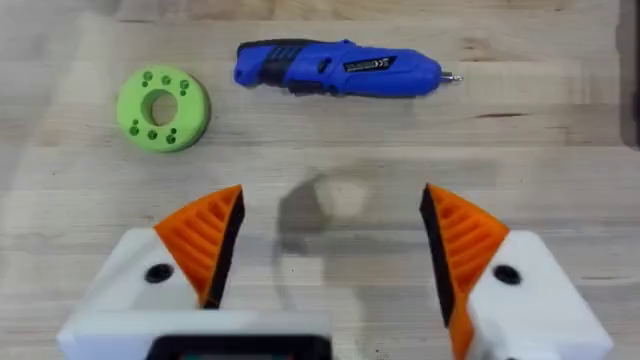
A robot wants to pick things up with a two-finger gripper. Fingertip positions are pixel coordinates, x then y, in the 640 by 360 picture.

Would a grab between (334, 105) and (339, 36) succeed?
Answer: Yes

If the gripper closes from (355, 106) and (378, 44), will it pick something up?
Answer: Yes

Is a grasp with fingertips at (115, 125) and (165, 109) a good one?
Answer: Yes

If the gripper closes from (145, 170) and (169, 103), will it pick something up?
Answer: Yes

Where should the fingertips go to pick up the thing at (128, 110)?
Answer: [[165, 116], [193, 59]]

